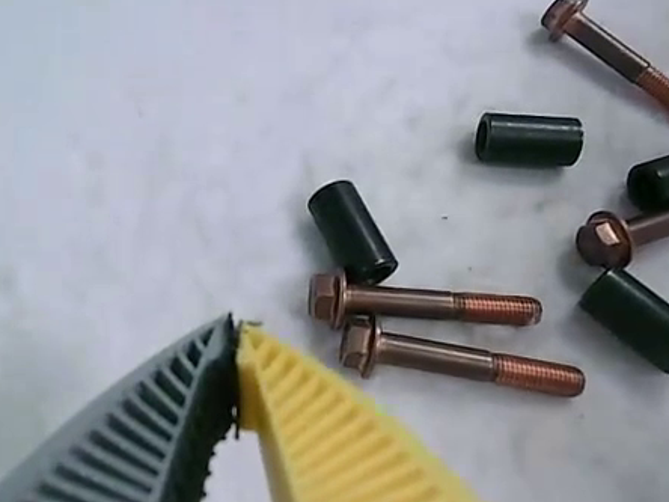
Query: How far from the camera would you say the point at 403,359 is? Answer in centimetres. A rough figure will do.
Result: roughly 21 cm
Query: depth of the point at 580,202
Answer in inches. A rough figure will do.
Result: roughly 10 in
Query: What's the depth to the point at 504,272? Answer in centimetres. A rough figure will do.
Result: roughly 23 cm
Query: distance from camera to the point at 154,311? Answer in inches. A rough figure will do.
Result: roughly 8 in
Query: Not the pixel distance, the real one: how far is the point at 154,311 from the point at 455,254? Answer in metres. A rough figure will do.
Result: roughly 0.10 m
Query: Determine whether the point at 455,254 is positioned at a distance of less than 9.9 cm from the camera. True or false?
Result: false
